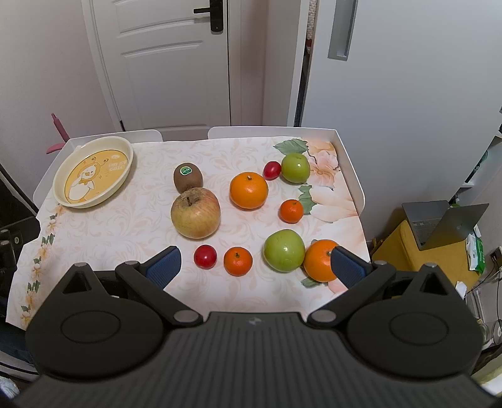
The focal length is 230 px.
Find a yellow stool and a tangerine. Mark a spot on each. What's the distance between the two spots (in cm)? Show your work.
Yellow stool: at (400, 249), depth ≈ 76.0 cm
Tangerine: at (248, 186), depth ≈ 35.2 cm
Difference in the image plane ≈ 62.0 cm
Depth difference = 76.0 − 35.2 = 40.8 cm
Total distance = √(difference in the image plane² + depth difference²) = √(62.0² + 40.8²) = 74.2 cm
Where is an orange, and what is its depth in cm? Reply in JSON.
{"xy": [316, 262], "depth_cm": 28.3}
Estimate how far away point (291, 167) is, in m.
0.39
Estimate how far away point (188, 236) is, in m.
0.32
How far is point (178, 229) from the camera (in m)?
0.31
